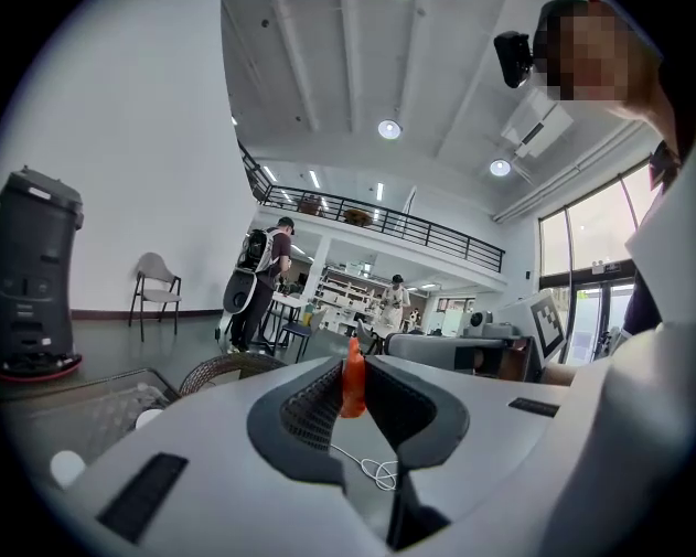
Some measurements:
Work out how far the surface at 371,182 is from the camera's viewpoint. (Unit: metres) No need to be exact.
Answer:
5.8 m
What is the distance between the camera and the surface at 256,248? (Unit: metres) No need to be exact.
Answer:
1.6 m
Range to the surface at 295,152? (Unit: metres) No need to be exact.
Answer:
4.9 m
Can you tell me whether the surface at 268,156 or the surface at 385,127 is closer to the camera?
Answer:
the surface at 385,127
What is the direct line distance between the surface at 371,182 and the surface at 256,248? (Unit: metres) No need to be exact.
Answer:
5.7 m
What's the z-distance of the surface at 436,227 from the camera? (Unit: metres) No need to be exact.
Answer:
4.4 m
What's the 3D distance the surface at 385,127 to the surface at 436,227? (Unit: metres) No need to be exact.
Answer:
3.0 m
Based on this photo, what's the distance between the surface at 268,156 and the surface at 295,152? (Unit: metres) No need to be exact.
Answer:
1.1 m
